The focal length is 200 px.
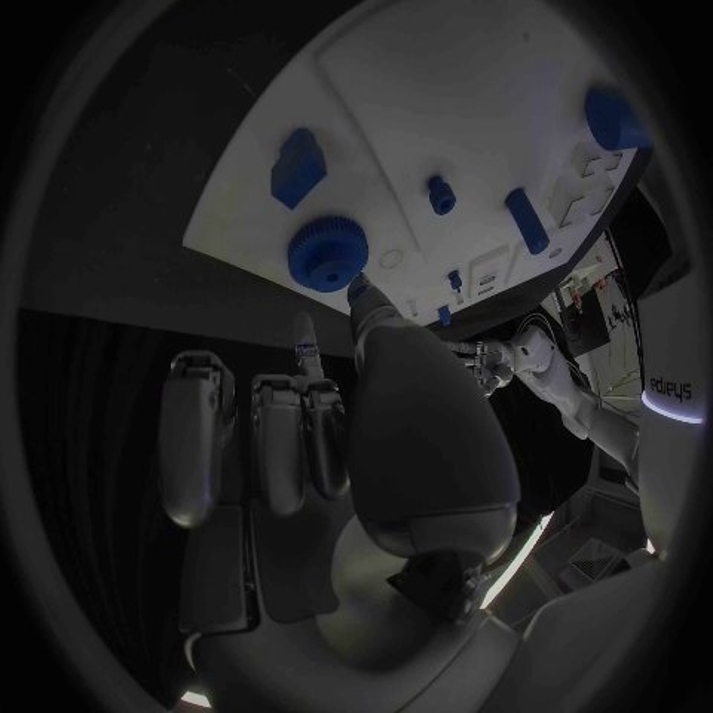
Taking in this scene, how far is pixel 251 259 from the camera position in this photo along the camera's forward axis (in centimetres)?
13.1

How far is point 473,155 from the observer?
0.073m

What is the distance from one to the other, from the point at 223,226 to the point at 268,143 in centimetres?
5.3

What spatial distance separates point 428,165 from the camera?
0.080 meters

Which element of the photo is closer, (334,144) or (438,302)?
(334,144)

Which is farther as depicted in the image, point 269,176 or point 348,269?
point 348,269

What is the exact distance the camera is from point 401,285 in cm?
22.4

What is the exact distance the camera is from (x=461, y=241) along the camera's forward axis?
5.59 inches

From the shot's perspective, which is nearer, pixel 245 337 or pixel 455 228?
pixel 455 228

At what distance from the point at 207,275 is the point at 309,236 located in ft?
0.305

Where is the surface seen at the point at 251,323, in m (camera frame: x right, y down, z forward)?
(-0.120, -0.032, 0.218)

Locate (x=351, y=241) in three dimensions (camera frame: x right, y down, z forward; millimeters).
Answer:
(-1, -62, 125)

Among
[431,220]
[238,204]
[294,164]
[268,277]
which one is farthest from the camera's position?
[268,277]

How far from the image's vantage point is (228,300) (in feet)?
0.551

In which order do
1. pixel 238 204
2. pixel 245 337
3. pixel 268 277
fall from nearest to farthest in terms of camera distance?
pixel 238 204 < pixel 268 277 < pixel 245 337

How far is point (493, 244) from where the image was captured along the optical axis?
0.569ft

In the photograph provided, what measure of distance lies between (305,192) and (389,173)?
0.045 metres

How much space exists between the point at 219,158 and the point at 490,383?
1.558 ft

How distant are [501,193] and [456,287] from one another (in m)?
0.127

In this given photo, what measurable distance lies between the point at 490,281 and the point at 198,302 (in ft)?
1.184

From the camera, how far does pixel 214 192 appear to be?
0.251ft

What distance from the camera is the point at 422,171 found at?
0.273 feet

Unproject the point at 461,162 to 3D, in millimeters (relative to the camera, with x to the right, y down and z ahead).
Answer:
(59, -84, 78)
